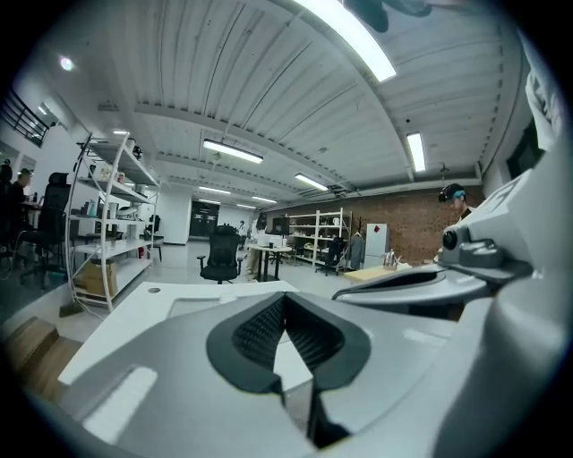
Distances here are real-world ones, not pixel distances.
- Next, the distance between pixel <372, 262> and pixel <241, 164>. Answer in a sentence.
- The vector from pixel <372, 262> to pixel <241, 164> has a length of 328 cm.
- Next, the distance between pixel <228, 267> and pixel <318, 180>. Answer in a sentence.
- The vector from pixel <228, 267> to pixel <318, 180> has a length of 266 cm.
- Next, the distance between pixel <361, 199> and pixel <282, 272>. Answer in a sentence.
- The vector from pixel <361, 199> to pixel <282, 272> has a length of 252 cm.
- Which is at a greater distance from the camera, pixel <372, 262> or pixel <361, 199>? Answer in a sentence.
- In this photo, of pixel <372, 262> and pixel <361, 199>, the more distant one is pixel <361, 199>.
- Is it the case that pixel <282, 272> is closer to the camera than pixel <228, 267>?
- No.
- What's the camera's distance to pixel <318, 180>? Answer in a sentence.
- The z-distance from the camera to pixel <318, 180> is 306 cm.
